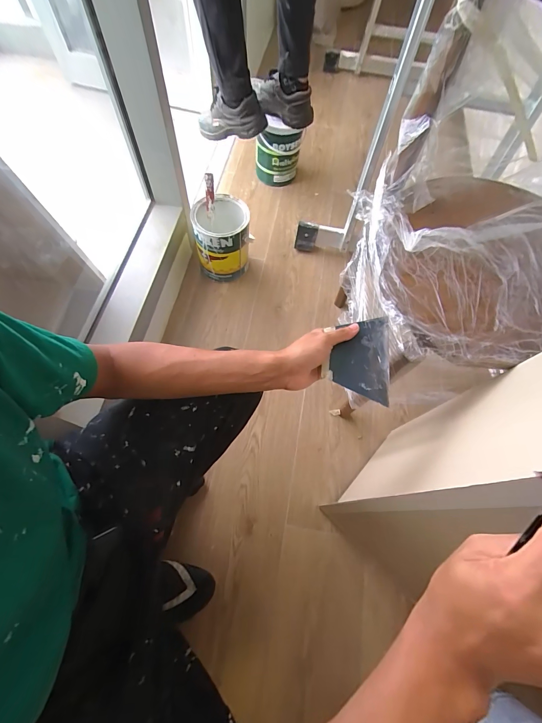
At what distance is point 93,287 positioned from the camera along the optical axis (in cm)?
102.7

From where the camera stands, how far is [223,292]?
103.1 cm

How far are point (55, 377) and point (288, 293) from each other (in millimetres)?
795

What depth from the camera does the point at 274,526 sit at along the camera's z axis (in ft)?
2.484

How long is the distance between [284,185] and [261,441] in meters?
1.002

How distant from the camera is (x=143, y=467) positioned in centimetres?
47.0

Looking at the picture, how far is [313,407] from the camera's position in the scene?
2.895ft

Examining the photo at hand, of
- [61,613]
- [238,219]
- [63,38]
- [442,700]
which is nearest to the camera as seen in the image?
[442,700]

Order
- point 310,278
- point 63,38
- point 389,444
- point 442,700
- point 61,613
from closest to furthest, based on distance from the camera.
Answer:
1. point 442,700
2. point 61,613
3. point 389,444
4. point 310,278
5. point 63,38

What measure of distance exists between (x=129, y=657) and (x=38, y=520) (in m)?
0.216

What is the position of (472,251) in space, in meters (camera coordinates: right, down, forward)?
(0.369, -0.202, 0.571)

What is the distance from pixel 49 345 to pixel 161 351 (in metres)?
0.136

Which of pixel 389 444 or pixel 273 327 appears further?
pixel 273 327

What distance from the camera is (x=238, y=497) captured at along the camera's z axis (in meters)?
0.780

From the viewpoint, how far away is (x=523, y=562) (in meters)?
0.171

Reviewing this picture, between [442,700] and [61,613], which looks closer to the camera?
[442,700]

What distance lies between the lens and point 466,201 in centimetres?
65.9

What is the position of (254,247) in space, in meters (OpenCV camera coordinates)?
(-0.058, -0.400, 1.091)

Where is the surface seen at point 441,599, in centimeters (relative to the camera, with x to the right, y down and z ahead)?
(11.9, 16.7, 21.9)

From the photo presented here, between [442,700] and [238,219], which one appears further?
[238,219]

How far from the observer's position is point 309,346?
0.437 m

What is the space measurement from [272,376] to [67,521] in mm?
309

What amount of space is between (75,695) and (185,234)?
3.398 ft
